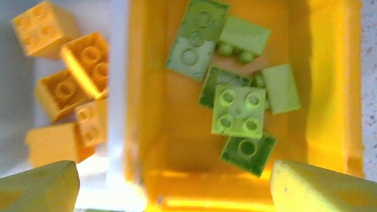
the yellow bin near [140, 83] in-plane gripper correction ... 1.8 cm left / 0.9 cm up
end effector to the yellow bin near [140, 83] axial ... 5.4 cm
